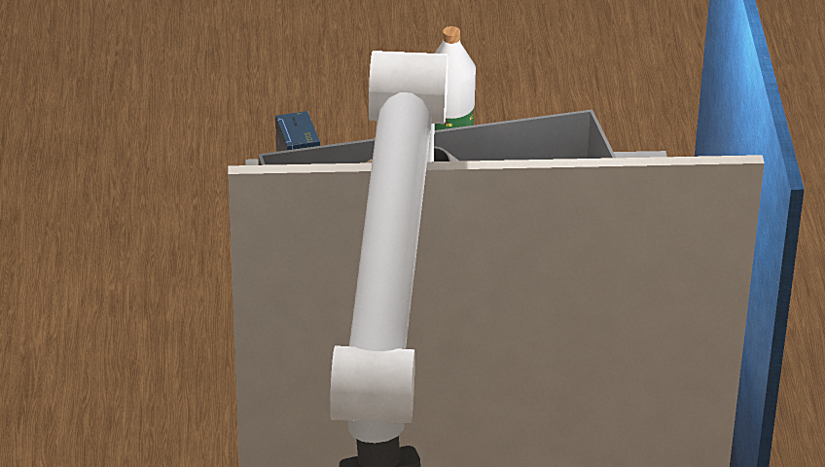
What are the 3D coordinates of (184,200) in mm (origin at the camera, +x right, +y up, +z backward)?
(-530, 76, -6437)

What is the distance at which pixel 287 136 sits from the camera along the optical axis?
4.82 metres

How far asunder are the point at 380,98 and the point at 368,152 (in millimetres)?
814

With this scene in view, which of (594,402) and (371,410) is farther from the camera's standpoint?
(594,402)

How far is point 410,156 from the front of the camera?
395.0 cm

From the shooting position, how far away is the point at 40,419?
584.9cm

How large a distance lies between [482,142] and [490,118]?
184.6 centimetres

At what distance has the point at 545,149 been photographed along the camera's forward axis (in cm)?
490.6

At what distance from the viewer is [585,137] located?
4.91 metres

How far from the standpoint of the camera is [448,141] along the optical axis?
15.892 ft

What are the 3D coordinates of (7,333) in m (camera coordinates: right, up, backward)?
(-0.888, -0.218, -6.064)

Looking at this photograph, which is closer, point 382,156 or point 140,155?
point 382,156

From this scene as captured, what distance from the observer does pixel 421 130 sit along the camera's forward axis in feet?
13.06

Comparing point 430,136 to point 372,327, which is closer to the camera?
point 372,327

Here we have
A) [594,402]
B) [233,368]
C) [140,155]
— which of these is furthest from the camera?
[140,155]

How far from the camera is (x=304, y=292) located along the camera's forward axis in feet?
13.81

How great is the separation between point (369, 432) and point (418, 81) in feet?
1.75

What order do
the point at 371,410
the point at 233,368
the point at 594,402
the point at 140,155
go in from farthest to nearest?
the point at 140,155 → the point at 233,368 → the point at 594,402 → the point at 371,410

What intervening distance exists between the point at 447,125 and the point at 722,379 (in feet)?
2.62

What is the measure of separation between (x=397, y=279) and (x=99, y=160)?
2808 mm

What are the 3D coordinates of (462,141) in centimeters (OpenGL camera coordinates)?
(8.8, 16.1, -485.1)

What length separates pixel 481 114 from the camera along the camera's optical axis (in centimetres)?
671.6

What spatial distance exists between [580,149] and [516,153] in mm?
119
